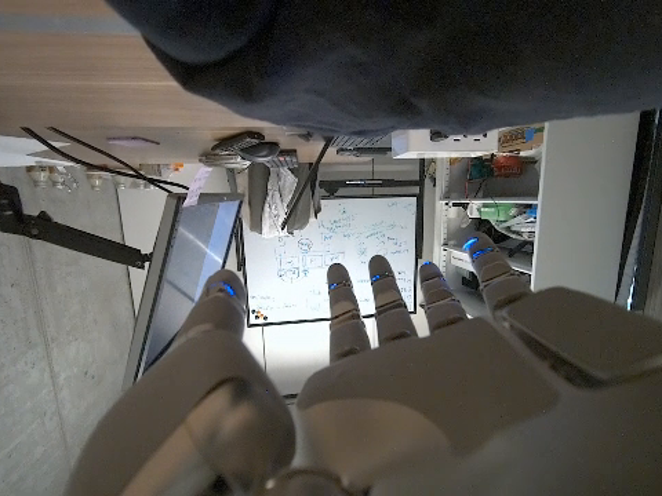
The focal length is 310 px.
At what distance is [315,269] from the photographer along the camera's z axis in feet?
6.759

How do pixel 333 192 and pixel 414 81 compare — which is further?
pixel 333 192

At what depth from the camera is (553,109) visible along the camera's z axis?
0.103 metres

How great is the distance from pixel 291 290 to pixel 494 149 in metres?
1.729

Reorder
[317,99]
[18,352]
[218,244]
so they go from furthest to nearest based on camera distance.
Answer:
[18,352] > [218,244] > [317,99]

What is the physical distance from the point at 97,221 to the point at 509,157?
8.073 feet

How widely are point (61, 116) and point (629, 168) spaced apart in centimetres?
186.4

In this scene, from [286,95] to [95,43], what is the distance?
0.667 feet

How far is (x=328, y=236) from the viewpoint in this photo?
79.89 inches

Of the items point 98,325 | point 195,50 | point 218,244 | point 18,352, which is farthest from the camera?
point 98,325

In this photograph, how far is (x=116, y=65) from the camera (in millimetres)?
261

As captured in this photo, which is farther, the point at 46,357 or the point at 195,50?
the point at 46,357

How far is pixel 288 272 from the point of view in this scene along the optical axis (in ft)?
6.705

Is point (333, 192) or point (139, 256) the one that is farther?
point (333, 192)

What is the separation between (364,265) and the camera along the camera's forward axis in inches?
82.28

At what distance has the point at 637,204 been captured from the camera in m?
1.295

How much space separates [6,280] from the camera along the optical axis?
1242mm

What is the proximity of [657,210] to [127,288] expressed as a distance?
2919mm

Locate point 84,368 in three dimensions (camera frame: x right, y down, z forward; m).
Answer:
(-1.337, 0.607, 1.662)

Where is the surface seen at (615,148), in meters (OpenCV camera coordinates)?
(1.196, -0.383, 1.280)

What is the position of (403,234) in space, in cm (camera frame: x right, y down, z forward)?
(49.6, -7.8, 208.1)

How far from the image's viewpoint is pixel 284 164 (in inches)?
43.65

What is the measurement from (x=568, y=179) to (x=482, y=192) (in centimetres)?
71.3
